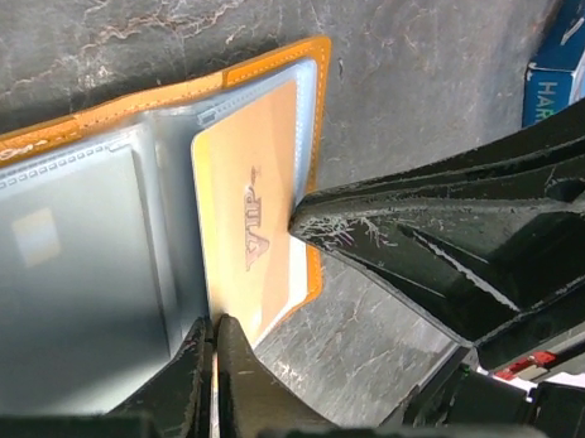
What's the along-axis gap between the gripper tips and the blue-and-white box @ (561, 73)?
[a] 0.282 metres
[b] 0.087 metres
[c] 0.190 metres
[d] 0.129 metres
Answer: a
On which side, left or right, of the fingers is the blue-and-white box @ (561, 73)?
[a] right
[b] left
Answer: a
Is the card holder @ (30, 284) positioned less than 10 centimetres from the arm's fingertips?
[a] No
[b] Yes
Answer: b
